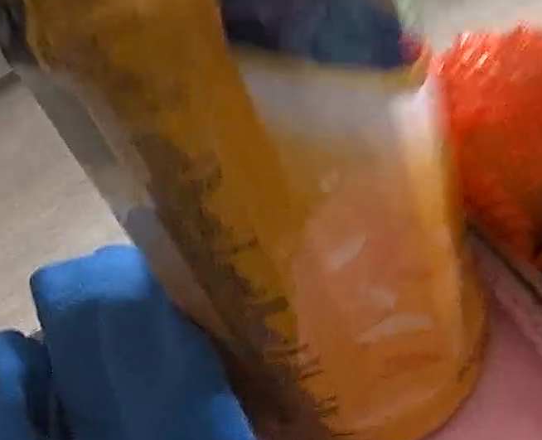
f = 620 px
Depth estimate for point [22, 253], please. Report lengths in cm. 111.7 cm
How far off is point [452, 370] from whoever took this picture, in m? 0.168 m
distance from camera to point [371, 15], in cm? 10.6 cm
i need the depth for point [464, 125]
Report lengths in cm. 18.2 cm
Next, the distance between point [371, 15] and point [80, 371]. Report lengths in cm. 14.1 cm
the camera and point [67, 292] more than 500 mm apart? No
